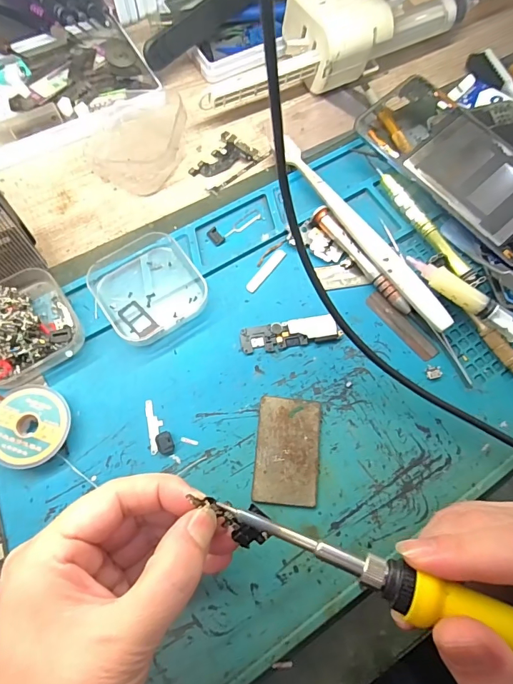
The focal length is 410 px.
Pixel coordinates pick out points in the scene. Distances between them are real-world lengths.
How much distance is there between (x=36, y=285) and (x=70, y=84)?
18.3 centimetres

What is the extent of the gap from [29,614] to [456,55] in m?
0.49

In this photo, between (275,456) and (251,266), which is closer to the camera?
(275,456)

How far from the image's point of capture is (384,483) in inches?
9.33

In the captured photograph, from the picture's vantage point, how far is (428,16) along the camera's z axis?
1.106 feet

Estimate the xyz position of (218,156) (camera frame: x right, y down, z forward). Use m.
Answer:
(-0.030, -0.145, 0.317)

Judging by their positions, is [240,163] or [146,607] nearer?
[146,607]

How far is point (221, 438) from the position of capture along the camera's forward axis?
0.24 metres

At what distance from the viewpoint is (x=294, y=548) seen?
22.3 cm

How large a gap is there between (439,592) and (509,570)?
0.03 m

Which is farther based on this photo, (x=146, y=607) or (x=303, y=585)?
(x=303, y=585)

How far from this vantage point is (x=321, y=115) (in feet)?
1.10

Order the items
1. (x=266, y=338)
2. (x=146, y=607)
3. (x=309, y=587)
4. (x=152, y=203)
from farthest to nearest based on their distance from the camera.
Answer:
(x=152, y=203) > (x=266, y=338) > (x=309, y=587) > (x=146, y=607)

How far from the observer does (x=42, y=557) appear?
160mm

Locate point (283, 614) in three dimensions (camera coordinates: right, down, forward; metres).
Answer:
(0.014, 0.143, 0.213)

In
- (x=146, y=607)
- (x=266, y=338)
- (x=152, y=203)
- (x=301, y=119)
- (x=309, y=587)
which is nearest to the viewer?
(x=146, y=607)

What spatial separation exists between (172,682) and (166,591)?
87 mm

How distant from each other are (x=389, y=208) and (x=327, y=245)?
5.7 centimetres

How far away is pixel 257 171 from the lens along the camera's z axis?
0.31m

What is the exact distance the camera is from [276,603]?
21.4cm

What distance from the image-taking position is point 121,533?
7.53 inches

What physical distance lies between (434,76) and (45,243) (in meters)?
0.35

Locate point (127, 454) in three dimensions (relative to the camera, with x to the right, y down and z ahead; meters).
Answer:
(-0.075, 0.066, 0.237)
